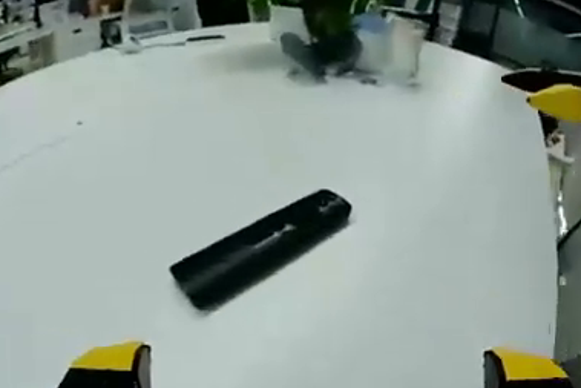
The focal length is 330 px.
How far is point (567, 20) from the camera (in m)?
3.607
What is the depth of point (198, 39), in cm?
82.9
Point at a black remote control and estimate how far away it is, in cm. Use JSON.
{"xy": [210, 276], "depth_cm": 19.1}
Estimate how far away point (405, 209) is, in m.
0.298
